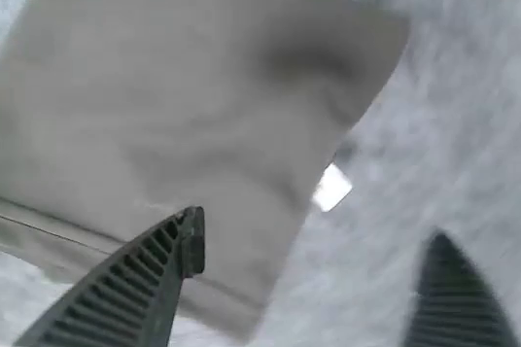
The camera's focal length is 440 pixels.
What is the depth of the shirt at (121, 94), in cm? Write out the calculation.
Actual size ≈ 16.6 cm
Edge pixels: (9, 35), (312, 196)
Size in pixels = sqrt((312 - 9)^2 + (196 - 35)^2) = 343 px
Depth = focal length * actual size / size in pixels = 440 * 16.6 / 343 = 21.3 cm
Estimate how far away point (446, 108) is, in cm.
20.1
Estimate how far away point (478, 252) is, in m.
0.21
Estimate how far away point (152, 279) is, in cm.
10.1
